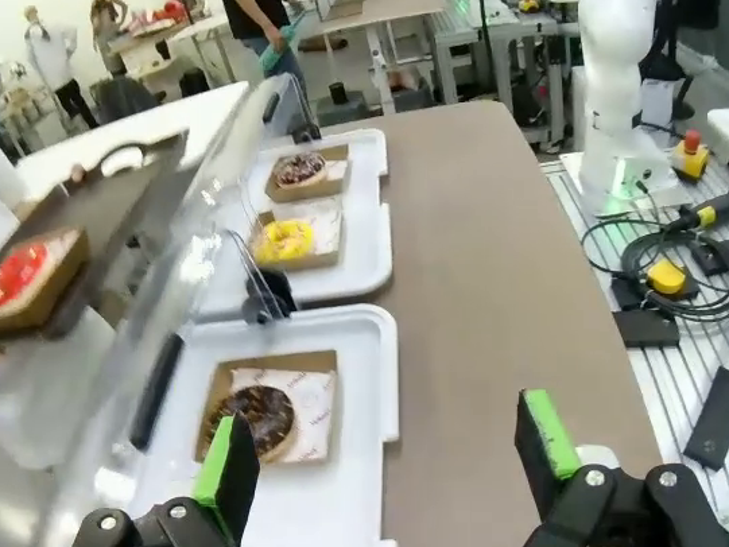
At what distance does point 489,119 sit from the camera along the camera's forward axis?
3.036ft

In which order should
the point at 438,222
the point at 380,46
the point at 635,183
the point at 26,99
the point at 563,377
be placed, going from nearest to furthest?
1. the point at 563,377
2. the point at 438,222
3. the point at 635,183
4. the point at 380,46
5. the point at 26,99

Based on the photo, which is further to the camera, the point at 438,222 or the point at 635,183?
the point at 635,183

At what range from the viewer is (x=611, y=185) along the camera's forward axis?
0.856 meters

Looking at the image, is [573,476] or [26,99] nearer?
[573,476]

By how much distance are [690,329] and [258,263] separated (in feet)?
2.152

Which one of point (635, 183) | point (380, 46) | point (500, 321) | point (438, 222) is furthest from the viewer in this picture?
point (380, 46)

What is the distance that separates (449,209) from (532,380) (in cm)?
32.4

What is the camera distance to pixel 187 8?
409.4cm

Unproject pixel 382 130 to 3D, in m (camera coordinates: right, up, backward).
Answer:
(0.038, 0.296, -0.978)

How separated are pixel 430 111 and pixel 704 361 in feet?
2.386

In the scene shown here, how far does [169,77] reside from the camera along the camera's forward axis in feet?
13.755

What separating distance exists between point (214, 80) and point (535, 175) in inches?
167.01

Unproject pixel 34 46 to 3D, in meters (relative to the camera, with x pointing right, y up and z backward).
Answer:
(-3.116, 2.175, -3.523)

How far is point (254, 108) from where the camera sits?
71.0 cm

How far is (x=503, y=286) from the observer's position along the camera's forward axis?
1.917ft

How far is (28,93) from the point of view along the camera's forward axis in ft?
12.558

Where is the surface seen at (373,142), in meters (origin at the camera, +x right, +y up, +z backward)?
(0.019, 0.251, -0.910)

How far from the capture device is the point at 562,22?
2048 millimetres

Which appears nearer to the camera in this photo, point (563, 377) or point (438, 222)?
point (563, 377)

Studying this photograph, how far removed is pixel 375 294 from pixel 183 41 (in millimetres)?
4470

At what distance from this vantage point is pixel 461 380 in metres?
0.497

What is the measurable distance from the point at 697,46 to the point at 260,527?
175.35 inches
